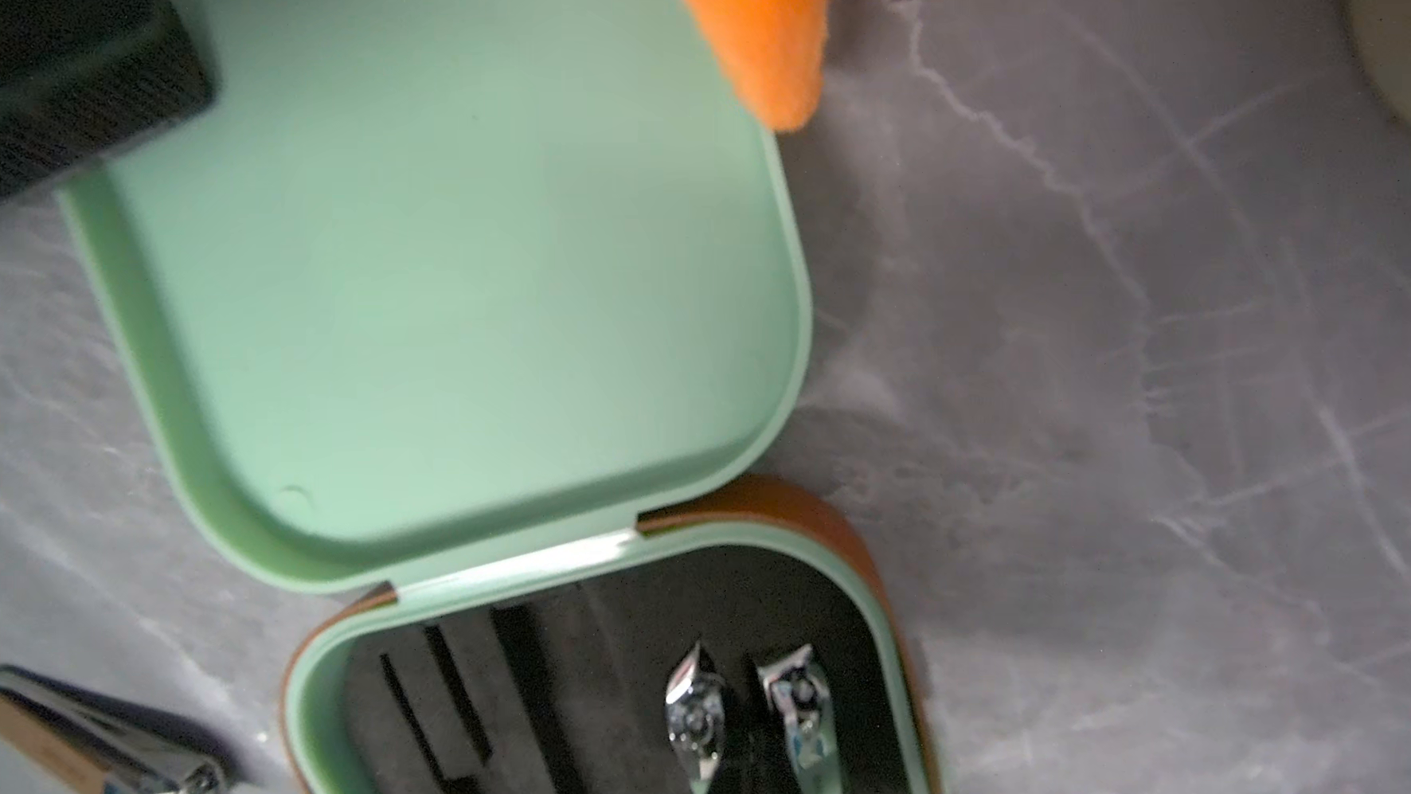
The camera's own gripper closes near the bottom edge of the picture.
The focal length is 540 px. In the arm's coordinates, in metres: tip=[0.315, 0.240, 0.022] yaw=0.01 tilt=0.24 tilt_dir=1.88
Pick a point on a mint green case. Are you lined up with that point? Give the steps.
Mint green case: at (451, 283)
Where the gripper would land: (733, 718)
Error right in the image ~ -0.046 m
Error up in the image ~ 0.076 m
Image right, in the arm's axes = (cos(yaw), sin(yaw)) = (cos(0.01), sin(0.01)) = (1.000, 0.010)
Image up, in the arm's axes = (-sin(yaw), cos(yaw)) = (-0.010, 1.000)
Move = error right * image right + error up * image up = -0.046 * (1.000, 0.010) + 0.076 * (-0.010, 1.000) = (-0.047, 0.076) m
Target = tip + move = (0.315, 0.240) + (-0.047, 0.076) = (0.268, 0.316) m
Length of the move = sqrt((-0.047)**2 + 0.076**2) = 0.089 m
Lined up (within 0.02 m)? 0.089 >= 0.02, so no
